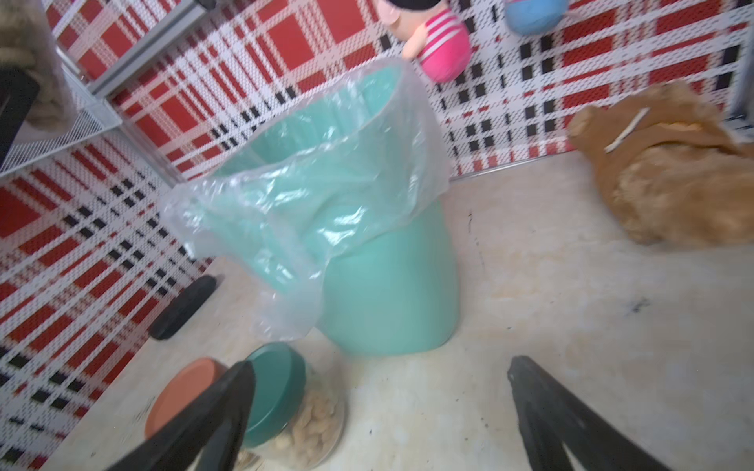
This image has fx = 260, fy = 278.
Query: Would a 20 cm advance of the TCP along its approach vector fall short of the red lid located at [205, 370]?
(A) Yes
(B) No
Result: B
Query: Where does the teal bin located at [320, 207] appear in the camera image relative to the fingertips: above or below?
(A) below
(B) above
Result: B
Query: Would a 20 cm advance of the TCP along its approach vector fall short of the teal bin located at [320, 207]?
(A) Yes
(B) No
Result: B
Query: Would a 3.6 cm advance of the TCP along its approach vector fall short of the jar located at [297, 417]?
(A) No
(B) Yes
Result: B
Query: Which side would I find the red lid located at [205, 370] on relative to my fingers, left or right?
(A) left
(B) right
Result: A
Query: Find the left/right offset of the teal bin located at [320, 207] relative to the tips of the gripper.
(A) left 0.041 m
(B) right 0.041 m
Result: A
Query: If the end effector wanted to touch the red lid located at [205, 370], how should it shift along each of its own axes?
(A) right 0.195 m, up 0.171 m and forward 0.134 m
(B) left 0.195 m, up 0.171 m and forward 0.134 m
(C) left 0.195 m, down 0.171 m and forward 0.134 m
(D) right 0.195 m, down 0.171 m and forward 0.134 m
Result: C
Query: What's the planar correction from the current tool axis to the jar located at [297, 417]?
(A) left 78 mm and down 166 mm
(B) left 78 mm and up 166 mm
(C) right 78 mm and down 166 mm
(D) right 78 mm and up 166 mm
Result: A
